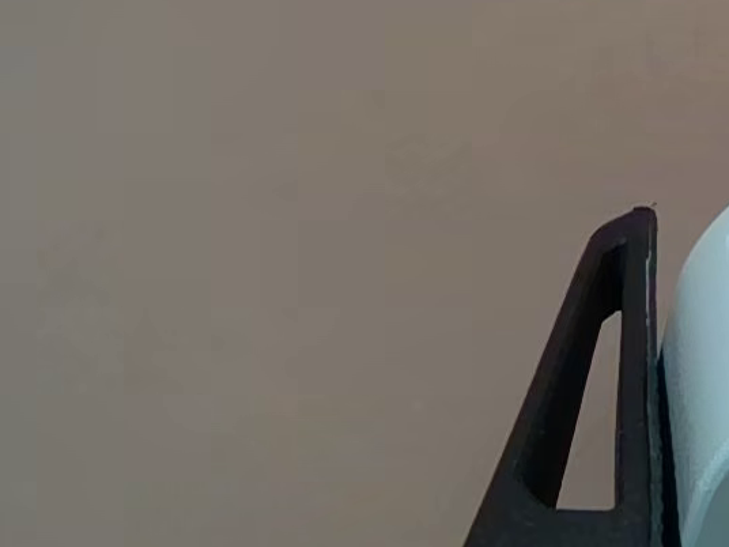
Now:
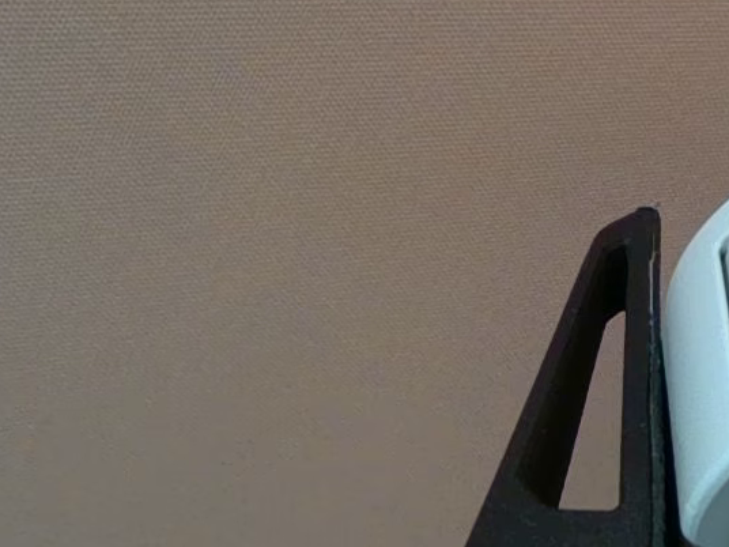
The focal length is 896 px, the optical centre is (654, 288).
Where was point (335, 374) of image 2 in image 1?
[297, 295]
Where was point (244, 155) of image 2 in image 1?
[299, 40]
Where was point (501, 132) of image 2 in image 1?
[561, 102]
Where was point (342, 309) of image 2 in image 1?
[333, 230]
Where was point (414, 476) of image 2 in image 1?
[333, 424]
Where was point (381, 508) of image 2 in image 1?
[287, 448]
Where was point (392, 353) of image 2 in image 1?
[365, 290]
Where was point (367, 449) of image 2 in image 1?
[298, 383]
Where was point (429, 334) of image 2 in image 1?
[409, 281]
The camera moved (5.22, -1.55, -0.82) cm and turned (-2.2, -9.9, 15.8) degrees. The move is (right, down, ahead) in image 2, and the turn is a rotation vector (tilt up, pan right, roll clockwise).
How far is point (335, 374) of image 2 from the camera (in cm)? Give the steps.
In image 1: (297, 295)
Lens distortion: small
Corrected for the turn = (297, 295) rotated by (2.2, 9.9, -15.8) degrees = (475, 333)
Disparity in x = 475 - 335 = 140 px
Pixels from centre = 475 - 654 = -179 px
Depth = (focal length * move right - pixels from centre * move ahead) / disparity = (896 * 5.22 - (-179) * (-0.82)) / 140 = (4677.12 - 146.78) / 140 = 4530.34 / 140 = 32.4 cm
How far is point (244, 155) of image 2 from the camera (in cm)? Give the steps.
In image 1: (299, 40)
Lens distortion: small
Corrected for the turn = (299, 40) rotated by (2.2, 9.9, -15.8) degrees = (409, 99)
Disparity in x = 409 - 244 = 165 px
Pixels from centre = 409 - 654 = -245 px
Depth = (focal length * move right - pixels from centre * move ahead) / disparity = (896 * 5.22 - (-245) * (-0.82)) / 165 = (4677.12 - 200.9) / 165 = 4476.22 / 165 = 27.1 cm
